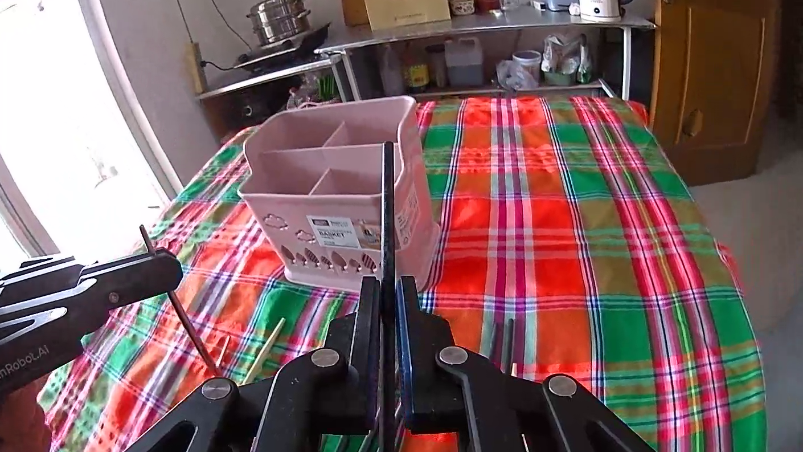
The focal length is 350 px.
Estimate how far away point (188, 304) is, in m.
0.336
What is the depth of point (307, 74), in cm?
130.1
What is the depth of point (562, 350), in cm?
21.2
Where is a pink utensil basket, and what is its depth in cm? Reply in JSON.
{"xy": [318, 153], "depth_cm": 28.5}
